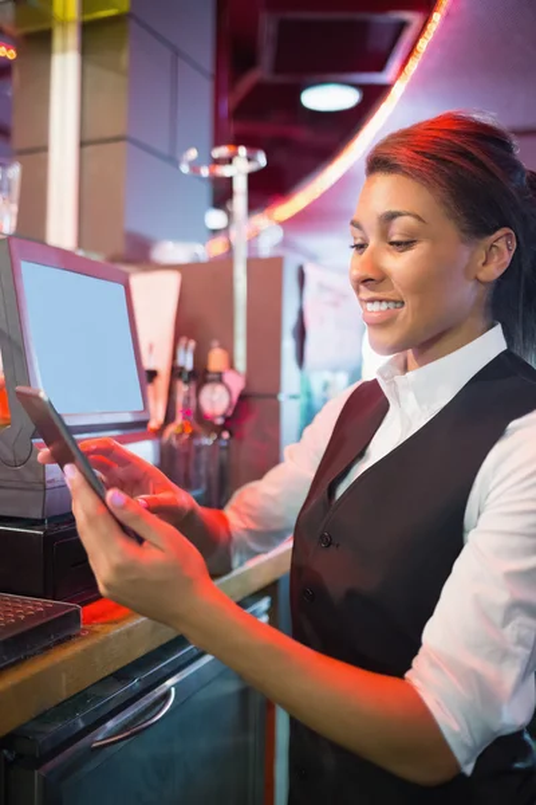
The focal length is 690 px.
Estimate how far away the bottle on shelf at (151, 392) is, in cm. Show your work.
Endpoints: (150, 342), (153, 432)
Physical size ≈ 22.9 cm
Size in the image = √((153 − 150)² + (432 − 342)²) = 90 px
Depth = focal length × physical size / size in the image = 690 × 22.9 / 90 = 175.6 cm
